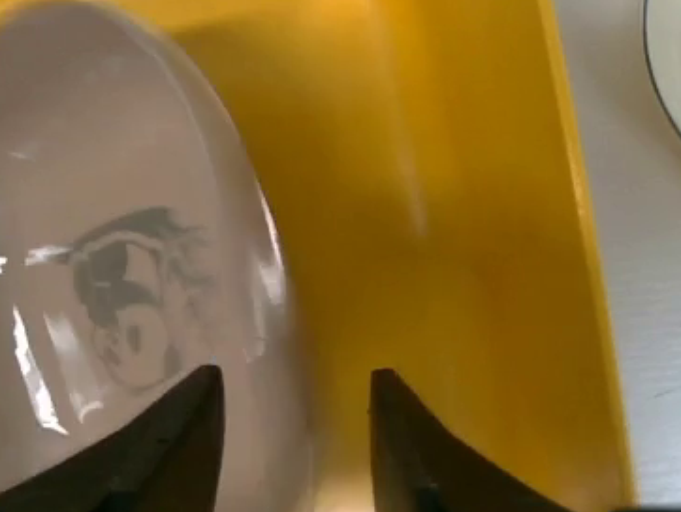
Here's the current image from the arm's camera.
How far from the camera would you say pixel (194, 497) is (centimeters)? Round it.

13 centimeters

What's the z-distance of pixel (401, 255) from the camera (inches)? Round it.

9 inches

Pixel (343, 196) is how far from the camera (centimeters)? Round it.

22 centimeters

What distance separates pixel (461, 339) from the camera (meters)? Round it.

0.22 meters

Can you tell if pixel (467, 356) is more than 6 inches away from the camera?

yes

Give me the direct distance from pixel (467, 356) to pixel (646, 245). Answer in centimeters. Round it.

6 centimeters

